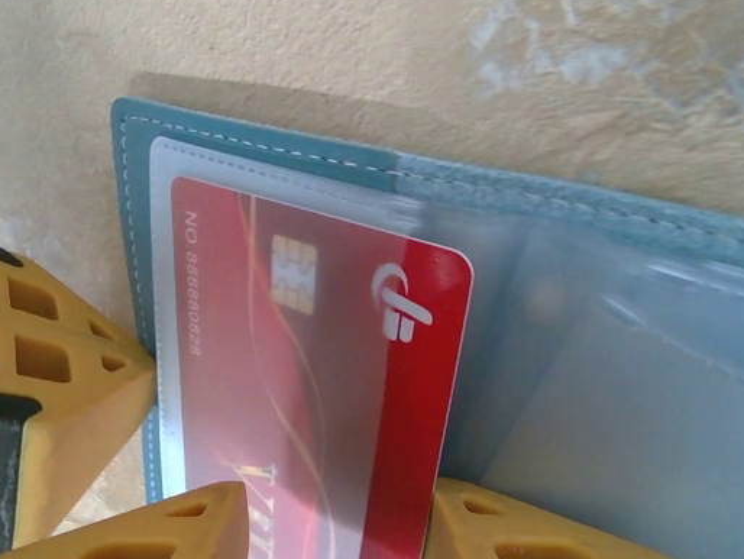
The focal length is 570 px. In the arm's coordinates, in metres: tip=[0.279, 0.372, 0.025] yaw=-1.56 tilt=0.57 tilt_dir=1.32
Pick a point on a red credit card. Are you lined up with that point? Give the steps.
Red credit card: pixel (323, 362)
Spot straight below the gripper: (339, 503)
Offset right in the picture ≈ -0.002 m
Offset up in the picture ≈ 0.025 m
Picture right, in the arm's axes = (cos(yaw), sin(yaw)) = (cos(-1.56), sin(-1.56)) = (0.011, -1.000)
Picture up, in the arm's axes = (-sin(yaw), cos(yaw)) = (1.000, 0.011)
Move = offset right × picture right + offset up × picture up = -0.002 × (0.011, -1.000) + 0.025 × (1.000, 0.011) = (0.025, 0.002) m
Target = tip + move = (0.279, 0.372) + (0.025, 0.002) = (0.304, 0.374) m
Distance to move = √(0.025² + 0.002²) = 0.025 m
Lined up (within 0.02 m)? 0.025 ≥ 0.02, so no
